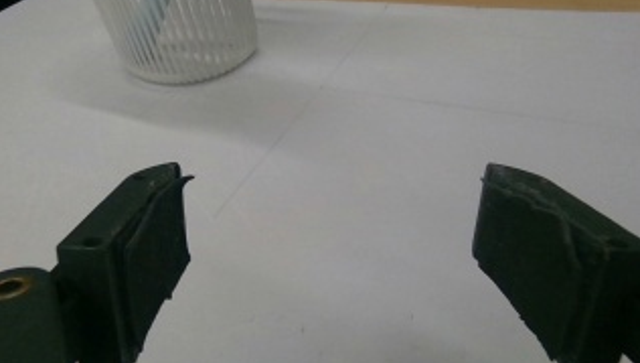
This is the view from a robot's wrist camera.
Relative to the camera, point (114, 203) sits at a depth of 7.8 centimeters.
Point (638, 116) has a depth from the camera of 25.7 centimeters.
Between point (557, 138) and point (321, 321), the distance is 16.8 centimeters.
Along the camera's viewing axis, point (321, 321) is 18.8 centimeters out.
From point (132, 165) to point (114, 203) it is 22.0 centimeters.
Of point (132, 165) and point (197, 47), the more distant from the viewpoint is point (197, 47).
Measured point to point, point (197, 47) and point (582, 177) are 26.4 centimeters apart.
